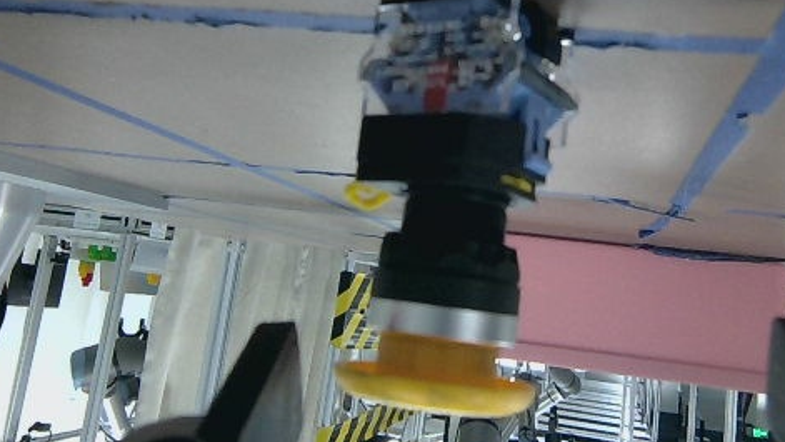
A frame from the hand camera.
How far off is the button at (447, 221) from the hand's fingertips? 28 mm
